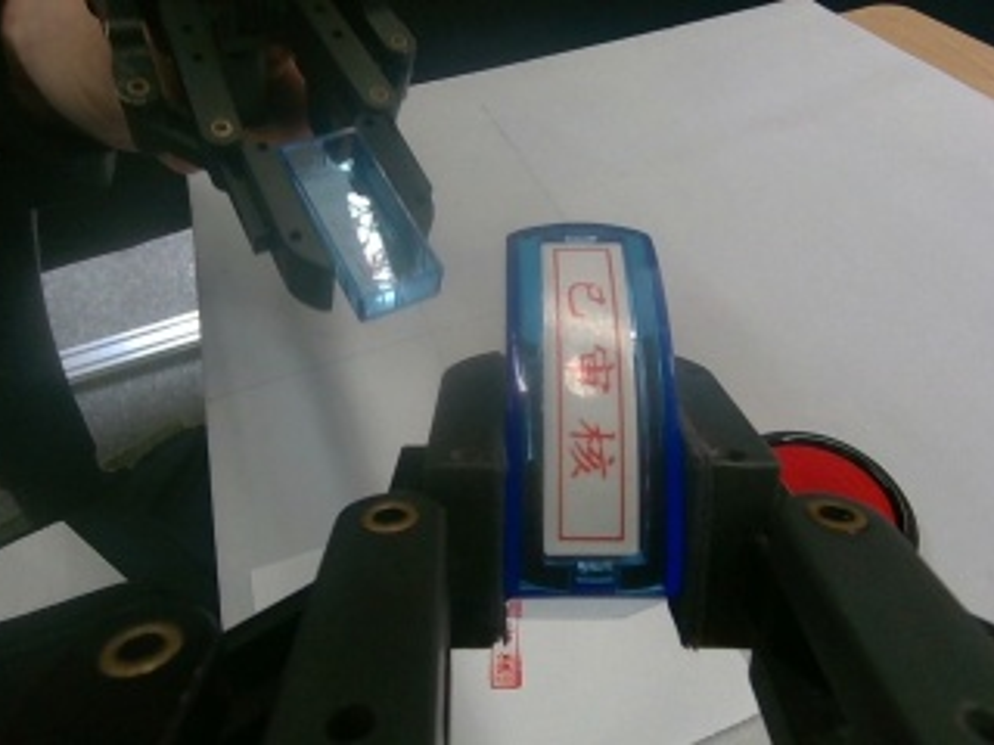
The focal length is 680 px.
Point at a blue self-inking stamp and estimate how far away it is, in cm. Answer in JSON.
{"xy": [597, 513], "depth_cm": 8.4}
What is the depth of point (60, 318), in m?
1.40
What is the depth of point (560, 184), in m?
0.40
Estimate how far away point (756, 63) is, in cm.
47.7
